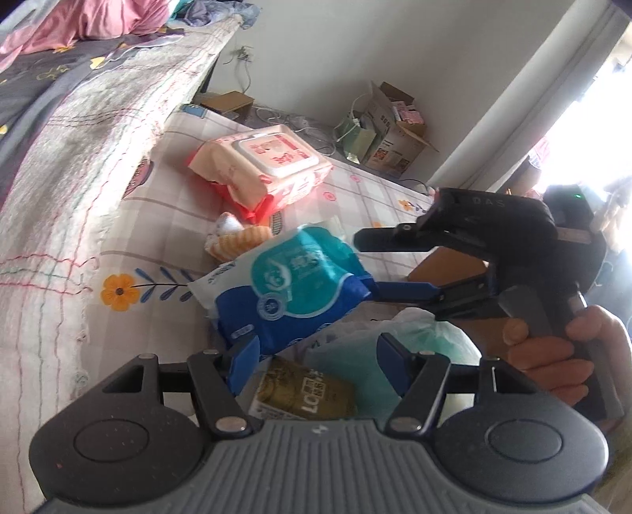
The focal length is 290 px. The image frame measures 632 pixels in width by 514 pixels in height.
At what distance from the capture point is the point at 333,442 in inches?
2.16

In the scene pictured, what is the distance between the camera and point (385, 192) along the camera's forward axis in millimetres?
560

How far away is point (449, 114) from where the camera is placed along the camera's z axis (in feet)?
4.86

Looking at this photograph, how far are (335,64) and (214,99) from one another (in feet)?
2.79

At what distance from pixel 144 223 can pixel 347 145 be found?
5.295ft

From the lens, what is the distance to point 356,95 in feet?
5.52

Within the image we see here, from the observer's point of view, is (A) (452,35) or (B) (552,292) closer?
(B) (552,292)

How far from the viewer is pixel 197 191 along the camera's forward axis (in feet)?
1.04

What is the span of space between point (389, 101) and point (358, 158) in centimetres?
41.6

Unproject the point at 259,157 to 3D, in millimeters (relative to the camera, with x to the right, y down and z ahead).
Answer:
(-70, -132, 326)

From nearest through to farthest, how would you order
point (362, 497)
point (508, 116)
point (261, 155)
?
point (362, 497) < point (261, 155) < point (508, 116)

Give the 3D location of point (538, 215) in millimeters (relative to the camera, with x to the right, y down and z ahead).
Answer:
(138, -34, 145)

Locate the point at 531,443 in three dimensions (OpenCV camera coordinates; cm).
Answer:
(4.7, 3.8, 4.4)

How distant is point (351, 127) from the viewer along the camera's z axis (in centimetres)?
158.7

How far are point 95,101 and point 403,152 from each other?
67.52 inches

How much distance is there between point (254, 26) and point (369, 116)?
935mm

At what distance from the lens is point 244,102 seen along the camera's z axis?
1190 millimetres

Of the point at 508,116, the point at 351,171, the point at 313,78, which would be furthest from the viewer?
the point at 313,78

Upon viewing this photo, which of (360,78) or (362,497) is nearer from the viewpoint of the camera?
(362,497)

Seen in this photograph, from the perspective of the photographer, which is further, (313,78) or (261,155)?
(313,78)

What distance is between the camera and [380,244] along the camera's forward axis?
0.20 metres

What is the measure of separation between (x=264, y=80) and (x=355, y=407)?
1.86 meters

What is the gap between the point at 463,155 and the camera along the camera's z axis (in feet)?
4.90
